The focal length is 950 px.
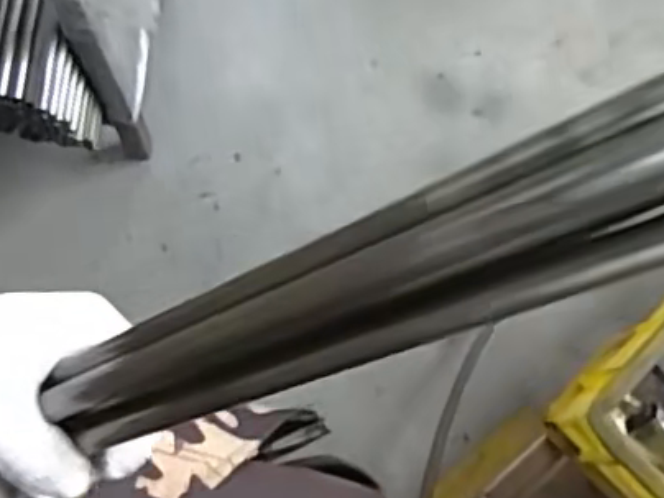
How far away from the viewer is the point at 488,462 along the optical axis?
3.583 ft

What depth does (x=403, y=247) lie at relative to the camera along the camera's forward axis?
27.8 centimetres

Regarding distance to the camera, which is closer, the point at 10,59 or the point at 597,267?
the point at 597,267

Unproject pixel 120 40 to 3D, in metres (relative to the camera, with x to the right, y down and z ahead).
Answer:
(-0.201, -0.199, 0.907)

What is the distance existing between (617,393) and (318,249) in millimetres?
588

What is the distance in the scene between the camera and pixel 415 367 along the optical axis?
1.138 meters

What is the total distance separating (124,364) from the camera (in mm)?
361

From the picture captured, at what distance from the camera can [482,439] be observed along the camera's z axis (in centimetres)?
108.6

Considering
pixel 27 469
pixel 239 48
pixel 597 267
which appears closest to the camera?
pixel 597 267

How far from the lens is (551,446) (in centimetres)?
95.6

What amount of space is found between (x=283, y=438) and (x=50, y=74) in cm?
41.9

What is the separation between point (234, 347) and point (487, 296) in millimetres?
97

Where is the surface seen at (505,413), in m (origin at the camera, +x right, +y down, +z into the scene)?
(0.200, 0.190, 1.092)

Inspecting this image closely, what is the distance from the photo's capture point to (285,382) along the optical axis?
1.087 feet

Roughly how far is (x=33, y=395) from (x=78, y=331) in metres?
0.035

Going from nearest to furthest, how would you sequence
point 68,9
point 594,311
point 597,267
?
point 597,267 → point 68,9 → point 594,311

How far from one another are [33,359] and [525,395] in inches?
31.16

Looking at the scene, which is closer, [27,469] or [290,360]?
[290,360]

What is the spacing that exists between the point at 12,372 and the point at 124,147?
759mm

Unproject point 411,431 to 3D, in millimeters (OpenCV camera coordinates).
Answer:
(90, 205, 1065)

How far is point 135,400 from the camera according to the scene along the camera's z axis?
1.215 feet

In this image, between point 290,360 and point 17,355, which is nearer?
point 290,360

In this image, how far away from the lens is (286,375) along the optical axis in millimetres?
328
